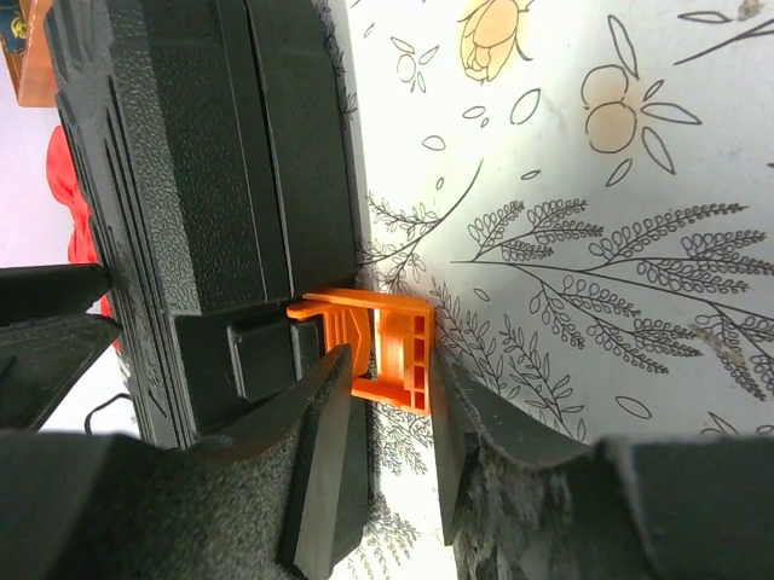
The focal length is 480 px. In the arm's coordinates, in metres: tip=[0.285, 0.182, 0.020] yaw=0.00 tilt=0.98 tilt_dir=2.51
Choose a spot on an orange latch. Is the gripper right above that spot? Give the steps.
Orange latch: pixel (404, 320)
Spot straight below the gripper: (399, 350)
Offset right in the picture: about -0.002 m
Offset up in the picture: about 0.009 m
Picture right, in the arm's axes = (cos(yaw), sin(yaw)) = (cos(0.00), sin(0.00)) = (1.000, 0.000)
Picture up, in the arm's axes = (-sin(yaw), cos(yaw)) = (0.000, 1.000)
Move = offset right * picture right + offset up * picture up = -0.002 * (1.000, 0.000) + 0.009 * (0.000, 1.000) = (-0.002, 0.009) m
Target = tip + move = (0.285, 0.182) + (-0.002, 0.009) = (0.283, 0.191) m
Distance to move = sqrt((-0.002)^2 + 0.009^2) = 0.009 m
Lined up (within 0.02 m)? 0.009 < 0.02, so yes
